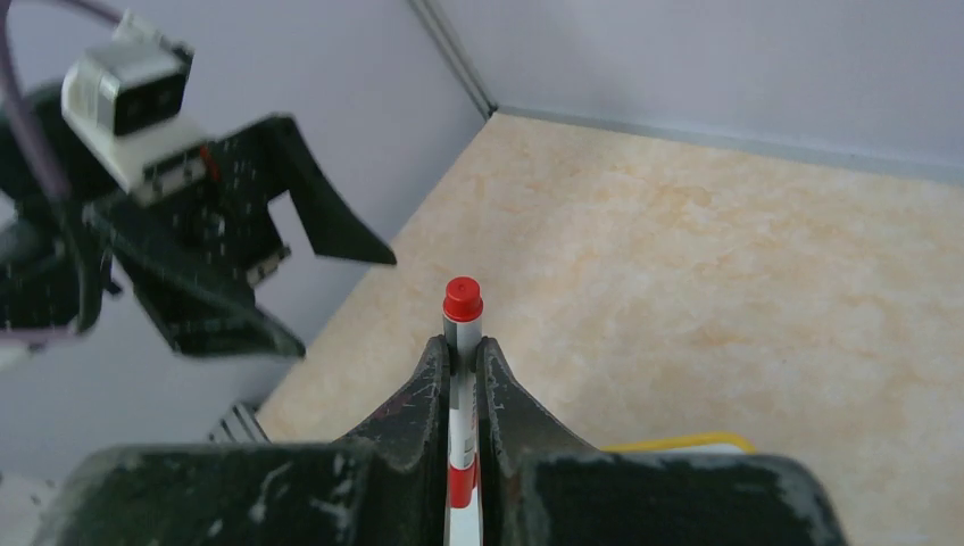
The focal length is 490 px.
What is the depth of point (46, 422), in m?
0.678
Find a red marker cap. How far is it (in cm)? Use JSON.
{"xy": [463, 292], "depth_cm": 12.5}
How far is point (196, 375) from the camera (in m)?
0.801
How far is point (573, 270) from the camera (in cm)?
66.4
